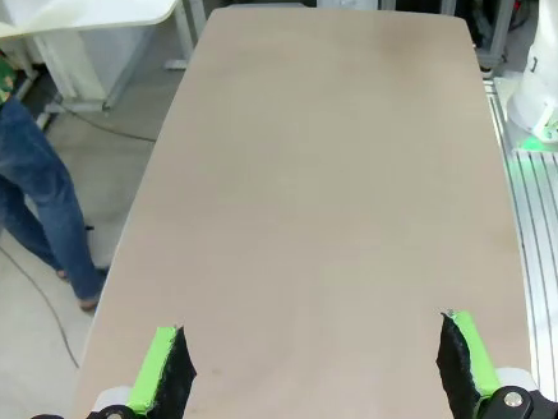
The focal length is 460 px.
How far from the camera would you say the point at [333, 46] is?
Approximately 0.932 meters.
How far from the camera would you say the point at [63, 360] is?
Approximately 1.497 meters.
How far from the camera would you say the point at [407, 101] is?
Approximately 0.819 meters.
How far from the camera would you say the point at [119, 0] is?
Approximately 1.164 meters.
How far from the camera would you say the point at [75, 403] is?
Approximately 0.541 meters.
